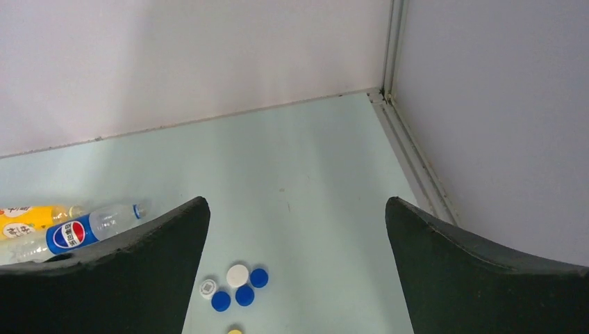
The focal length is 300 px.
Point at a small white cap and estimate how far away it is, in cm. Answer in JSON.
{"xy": [238, 274], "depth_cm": 51.0}
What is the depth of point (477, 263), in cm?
7.2
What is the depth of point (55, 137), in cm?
79.9
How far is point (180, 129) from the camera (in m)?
0.792
